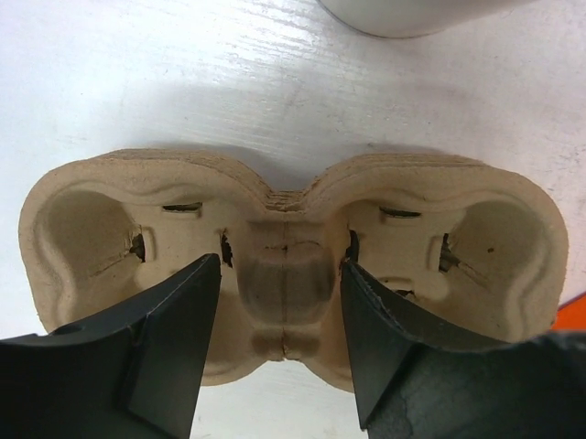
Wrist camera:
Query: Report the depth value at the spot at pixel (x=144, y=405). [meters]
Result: ~0.077 m.
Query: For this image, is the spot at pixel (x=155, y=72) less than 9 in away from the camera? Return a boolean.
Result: True
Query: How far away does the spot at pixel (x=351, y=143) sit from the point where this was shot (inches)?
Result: ~7.5 in.
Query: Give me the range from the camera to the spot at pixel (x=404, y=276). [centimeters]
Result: ~18.8 cm.
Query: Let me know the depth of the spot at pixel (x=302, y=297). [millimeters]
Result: ~142 mm.
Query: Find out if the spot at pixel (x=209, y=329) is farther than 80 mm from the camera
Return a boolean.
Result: True
